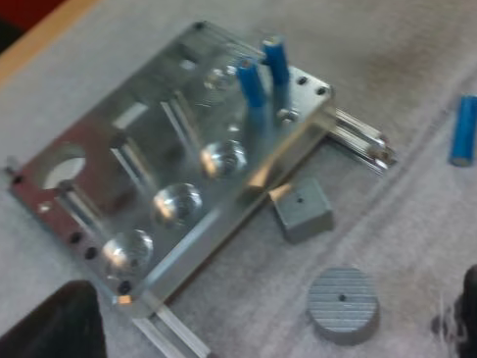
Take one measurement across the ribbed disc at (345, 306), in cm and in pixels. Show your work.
Physical size ≈ 4.9 cm
Edges: (308, 306), (378, 306)
Size in the image = 378 − 308 = 70 px
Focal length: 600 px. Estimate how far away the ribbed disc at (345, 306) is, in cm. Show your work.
Distance = focal length × physical size ÷ size in the image = 600 × 4.9 ÷ 70 = 42.0 cm
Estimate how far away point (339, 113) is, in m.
0.532
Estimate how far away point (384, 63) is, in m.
0.586
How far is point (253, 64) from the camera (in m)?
0.486
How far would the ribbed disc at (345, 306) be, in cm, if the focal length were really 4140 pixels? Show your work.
Distance = focal length × physical size ÷ size in the image = 4140 × 4.9 ÷ 70 = 289.8 cm
